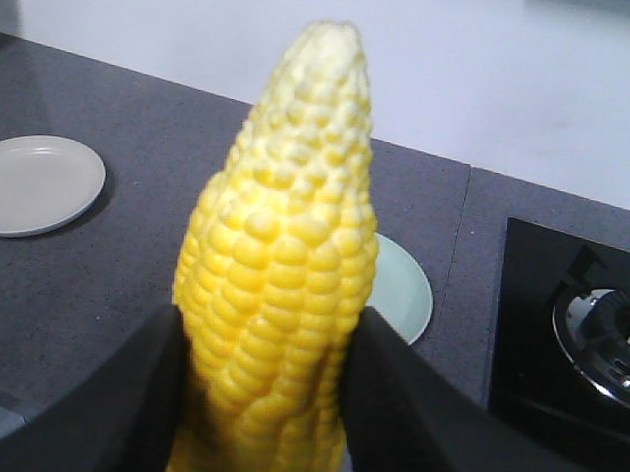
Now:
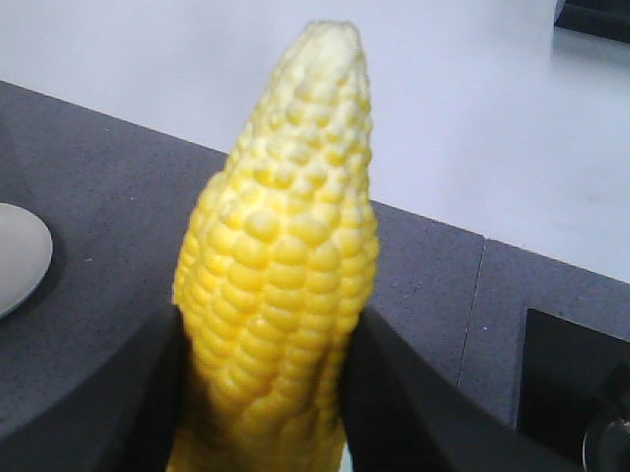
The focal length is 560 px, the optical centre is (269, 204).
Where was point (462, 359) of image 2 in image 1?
[453, 254]
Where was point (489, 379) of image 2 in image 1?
[476, 268]
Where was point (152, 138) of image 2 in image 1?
[178, 90]
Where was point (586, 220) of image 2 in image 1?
[556, 144]
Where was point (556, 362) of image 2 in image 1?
[531, 255]
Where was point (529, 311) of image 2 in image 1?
[509, 219]
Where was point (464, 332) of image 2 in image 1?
[455, 235]
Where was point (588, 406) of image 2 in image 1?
[557, 285]
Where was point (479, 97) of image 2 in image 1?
[465, 39]
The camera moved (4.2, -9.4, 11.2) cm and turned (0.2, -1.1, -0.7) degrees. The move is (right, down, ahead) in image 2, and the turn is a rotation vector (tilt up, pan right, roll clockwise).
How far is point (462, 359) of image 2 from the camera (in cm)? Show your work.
Same point in image 1: (453, 254)
Lens distortion: small
Corrected for the turn = (453, 254) rotated by (-0.2, 1.1, 0.7) degrees = (464, 259)
Parallax in y = 259 - 359 = -100 px
Pixels from centre = 259 - 204 = 55 px
Depth = (focal length * move down - pixels from centre * move ahead) / parallax = (560 * (-9.4) - 55 * 11.2) / (-100) = (-5264 - 616) / (-100) = -5880 / (-100) = 58.8 cm
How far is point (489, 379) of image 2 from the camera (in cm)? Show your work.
Same point in image 1: (476, 268)
Lens distortion: small
Corrected for the turn = (476, 268) rotated by (-0.2, 1.1, 0.7) degrees = (488, 273)
Parallax in y = 273 - 379 = -106 px
Pixels from centre = 273 - 204 = 69 px
Depth = (focal length * move down - pixels from centre * move ahead) / parallax = (560 * (-9.4) - 69 * 11.2) / (-106) = (-5264 - 772.8) / (-106) = -6036.8 / (-106) = 57.0 cm
